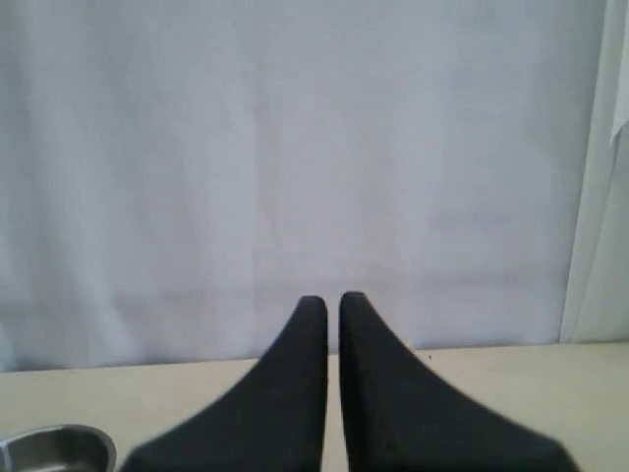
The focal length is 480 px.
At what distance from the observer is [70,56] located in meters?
0.66

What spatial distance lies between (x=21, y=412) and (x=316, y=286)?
0.45m

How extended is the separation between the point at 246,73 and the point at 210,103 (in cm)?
6.5

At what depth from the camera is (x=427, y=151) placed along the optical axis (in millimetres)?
687

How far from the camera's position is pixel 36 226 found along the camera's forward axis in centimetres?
73.0

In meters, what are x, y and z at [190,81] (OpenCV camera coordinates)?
(-0.170, -0.186, 0.669)

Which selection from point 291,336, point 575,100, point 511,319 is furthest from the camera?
point 511,319

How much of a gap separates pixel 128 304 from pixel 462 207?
0.53 meters

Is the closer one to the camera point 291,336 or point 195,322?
point 291,336

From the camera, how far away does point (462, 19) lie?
641mm

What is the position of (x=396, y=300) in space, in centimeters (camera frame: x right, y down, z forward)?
(12.8, 12.9, 74.8)

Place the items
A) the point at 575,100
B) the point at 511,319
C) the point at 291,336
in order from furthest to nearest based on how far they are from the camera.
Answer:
the point at 511,319 → the point at 575,100 → the point at 291,336

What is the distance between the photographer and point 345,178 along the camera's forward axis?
2.295ft

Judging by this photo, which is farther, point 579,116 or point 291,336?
point 579,116

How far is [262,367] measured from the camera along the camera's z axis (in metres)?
0.08

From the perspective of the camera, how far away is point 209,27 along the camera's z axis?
2.130ft

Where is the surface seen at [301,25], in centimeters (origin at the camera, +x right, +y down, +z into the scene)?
(-1.7, -25.4, 64.6)

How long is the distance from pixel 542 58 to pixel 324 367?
67.6 centimetres

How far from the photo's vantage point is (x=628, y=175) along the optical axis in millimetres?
678

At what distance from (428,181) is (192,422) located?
0.66 metres

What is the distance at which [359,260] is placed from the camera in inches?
28.80

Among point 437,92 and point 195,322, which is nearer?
point 437,92

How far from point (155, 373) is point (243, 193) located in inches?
12.29
